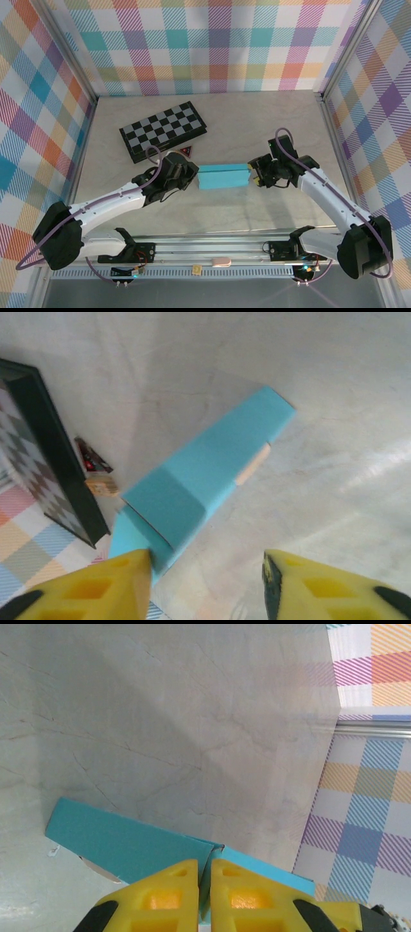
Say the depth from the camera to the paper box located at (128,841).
Approx. 124 mm
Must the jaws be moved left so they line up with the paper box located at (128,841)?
Yes
